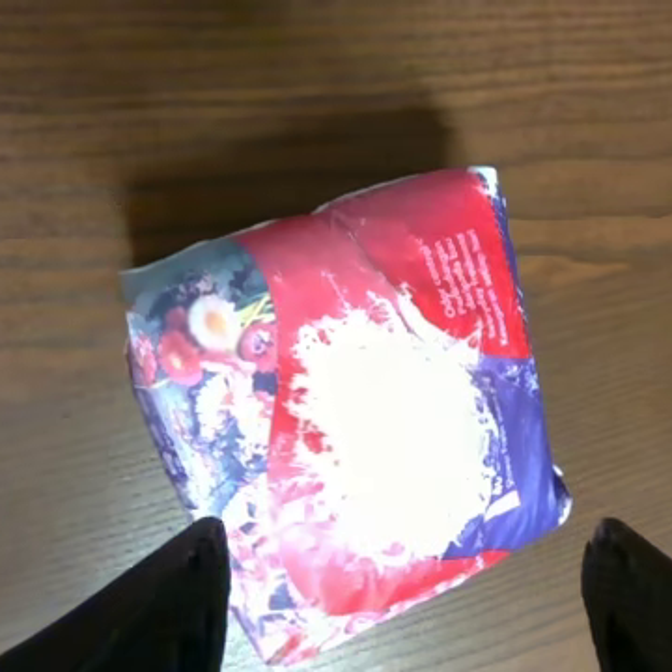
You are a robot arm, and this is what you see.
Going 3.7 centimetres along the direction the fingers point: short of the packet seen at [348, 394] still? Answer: yes
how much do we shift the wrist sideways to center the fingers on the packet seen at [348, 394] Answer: left: 15 millimetres
